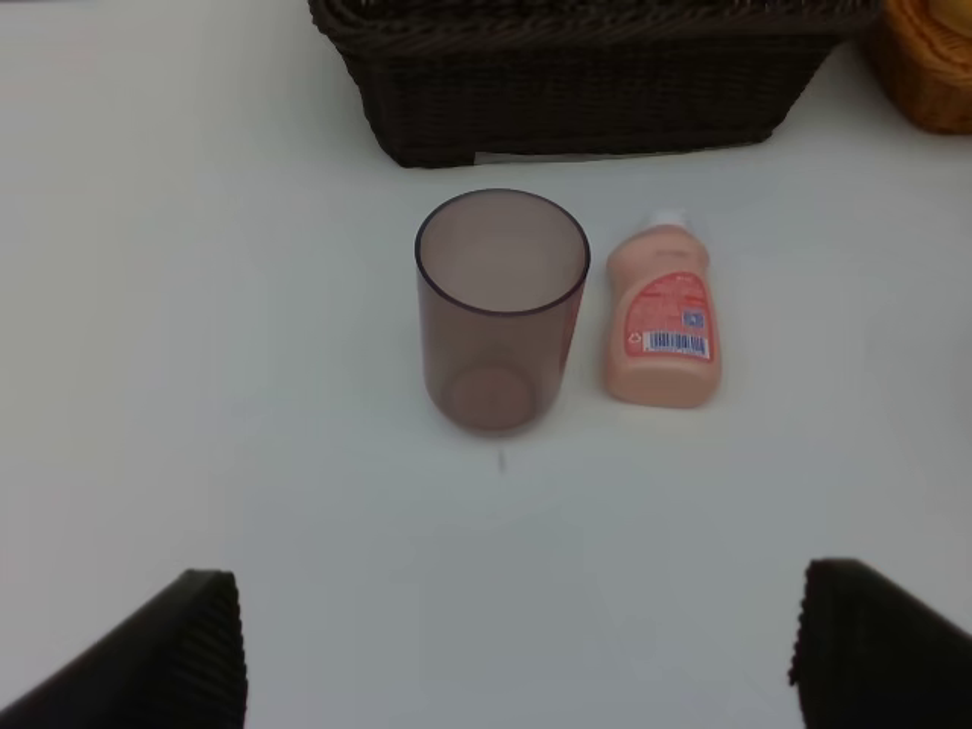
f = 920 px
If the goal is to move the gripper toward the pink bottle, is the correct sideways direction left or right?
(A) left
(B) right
(B)
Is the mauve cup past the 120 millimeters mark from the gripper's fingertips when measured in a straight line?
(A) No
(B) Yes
(B)
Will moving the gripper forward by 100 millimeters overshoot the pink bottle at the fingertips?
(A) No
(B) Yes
(A)
